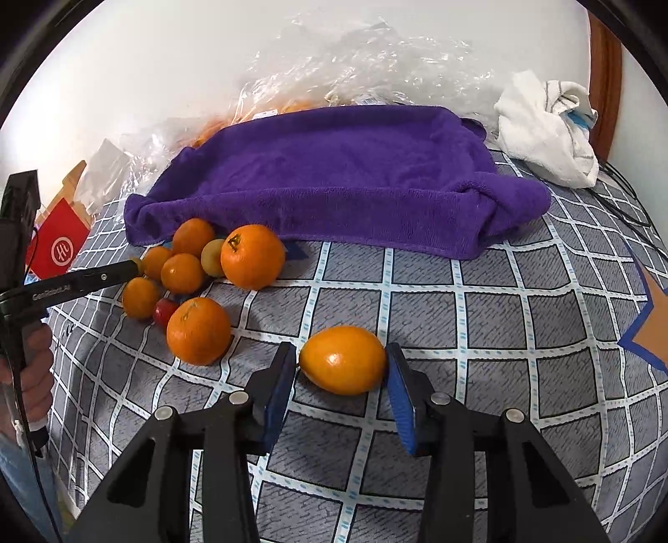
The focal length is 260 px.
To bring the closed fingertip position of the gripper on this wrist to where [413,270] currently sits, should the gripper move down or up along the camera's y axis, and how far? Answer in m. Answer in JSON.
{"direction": "up", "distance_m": 0.045}

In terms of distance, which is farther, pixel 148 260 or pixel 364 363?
pixel 148 260

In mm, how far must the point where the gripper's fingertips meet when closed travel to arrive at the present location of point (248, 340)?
56

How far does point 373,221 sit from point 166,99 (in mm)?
633

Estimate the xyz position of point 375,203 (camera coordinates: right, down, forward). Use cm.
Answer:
(2.2, -4.9, 15.0)

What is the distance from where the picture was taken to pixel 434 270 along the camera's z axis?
149 mm

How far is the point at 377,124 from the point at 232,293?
261mm

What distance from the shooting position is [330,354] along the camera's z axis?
101mm

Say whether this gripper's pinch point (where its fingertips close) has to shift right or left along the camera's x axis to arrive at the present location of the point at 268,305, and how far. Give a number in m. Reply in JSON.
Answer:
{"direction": "left", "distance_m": 0.045}

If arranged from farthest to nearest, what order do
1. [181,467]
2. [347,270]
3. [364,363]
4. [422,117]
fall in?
1. [422,117]
2. [347,270]
3. [364,363]
4. [181,467]

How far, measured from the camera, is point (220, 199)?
17.8cm

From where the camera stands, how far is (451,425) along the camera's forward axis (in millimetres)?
61

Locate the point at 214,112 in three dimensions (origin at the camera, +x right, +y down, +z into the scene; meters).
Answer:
(-0.274, -0.379, 0.423)

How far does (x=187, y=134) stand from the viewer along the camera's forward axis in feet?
1.10

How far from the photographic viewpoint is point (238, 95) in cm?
34.6

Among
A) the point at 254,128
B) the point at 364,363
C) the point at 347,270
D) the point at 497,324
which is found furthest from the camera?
the point at 254,128

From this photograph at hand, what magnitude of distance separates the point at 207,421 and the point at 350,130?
329 millimetres

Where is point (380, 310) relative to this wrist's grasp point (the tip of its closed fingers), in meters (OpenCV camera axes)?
(0.022, -0.022, 0.010)

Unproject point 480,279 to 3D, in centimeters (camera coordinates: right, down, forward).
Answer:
(8.5, -0.3, 13.8)

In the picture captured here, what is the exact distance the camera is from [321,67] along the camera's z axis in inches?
12.26

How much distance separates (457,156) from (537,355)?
6.27 inches

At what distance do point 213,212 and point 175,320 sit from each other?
0.327 ft

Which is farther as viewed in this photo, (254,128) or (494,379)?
(254,128)

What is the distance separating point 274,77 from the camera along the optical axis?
32.6 cm

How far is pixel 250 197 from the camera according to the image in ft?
0.56

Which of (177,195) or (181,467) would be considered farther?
(177,195)

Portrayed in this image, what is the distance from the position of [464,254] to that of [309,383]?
4.60 inches
